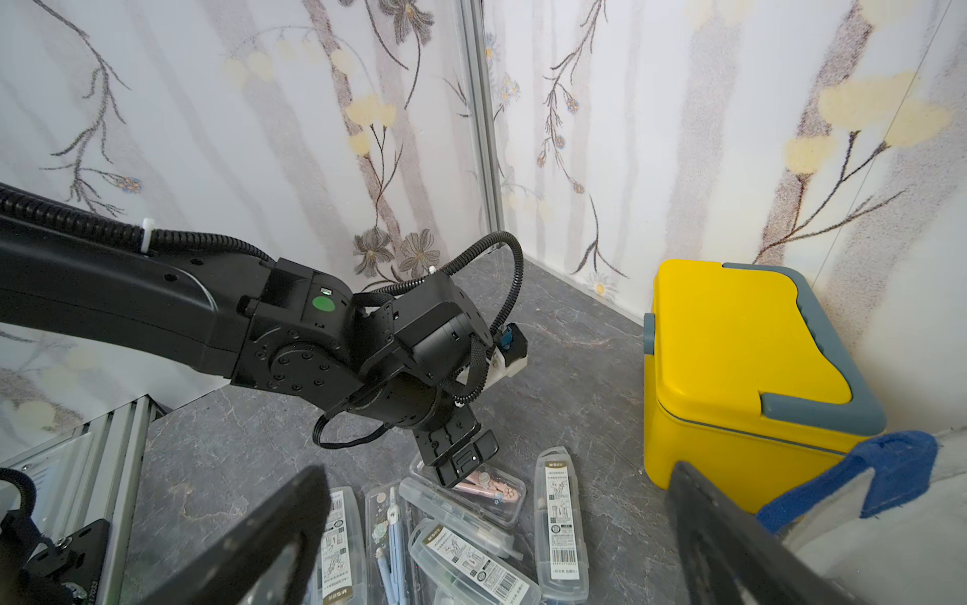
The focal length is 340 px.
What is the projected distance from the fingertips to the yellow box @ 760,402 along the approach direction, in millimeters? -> In the gripper's forward direction, the gap from the tips to the yellow box @ 760,402 measures 153 millimeters.
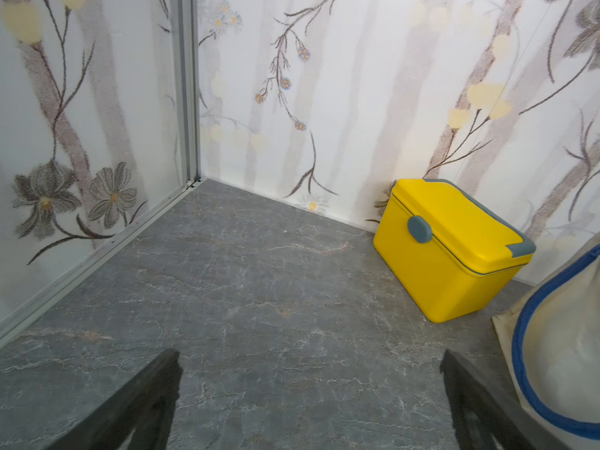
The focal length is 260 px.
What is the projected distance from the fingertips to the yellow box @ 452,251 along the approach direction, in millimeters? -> In the gripper's forward direction, the gap from the tips to the yellow box @ 452,251 measures 259 millimeters.
